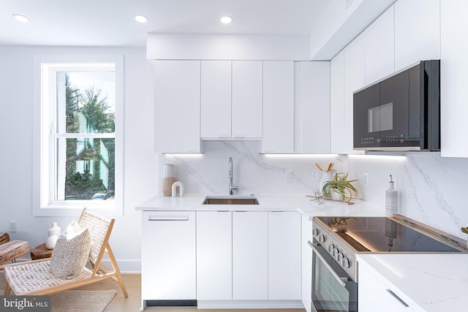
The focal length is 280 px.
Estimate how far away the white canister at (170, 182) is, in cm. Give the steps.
Edge pixels: (171, 163), (167, 196)
Actual size ≈ 34.2 cm
Apparent size = √((171 − 167)² + (196 − 163)²) = 33 px
Distance = focal length × actual size ÷ apparent size = 280 × 34.2 ÷ 33 = 290.2 cm
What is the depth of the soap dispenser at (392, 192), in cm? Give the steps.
Edge pixels: (391, 175), (391, 216)
Actual size ≈ 29.7 cm
Apparent size = 216 − 175 = 41 px
Distance = focal length × actual size ÷ apparent size = 280 × 29.7 ÷ 41 = 202.8 cm
